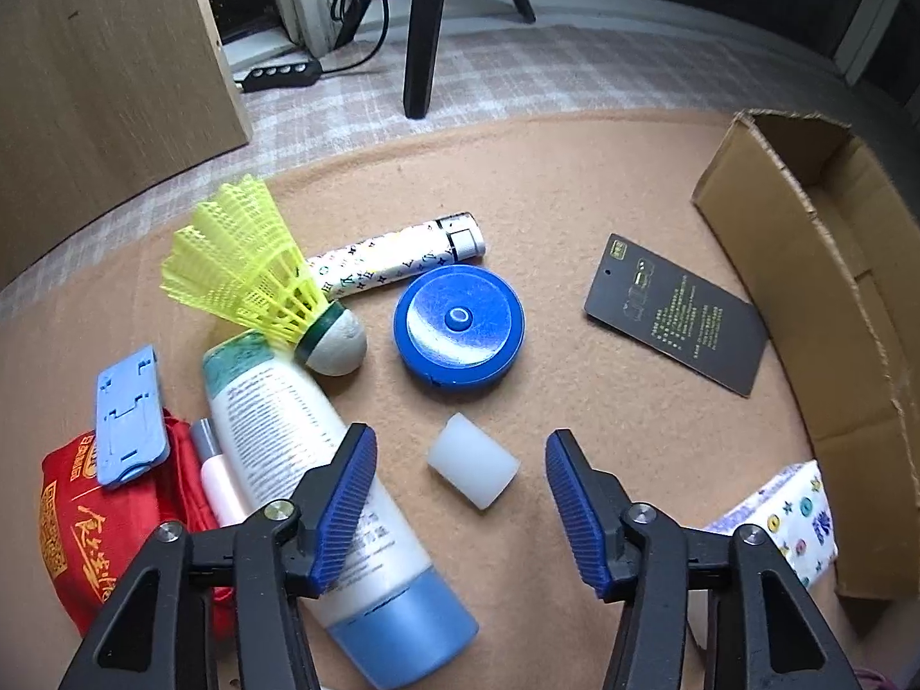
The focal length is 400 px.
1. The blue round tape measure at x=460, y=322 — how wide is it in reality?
5.0 cm
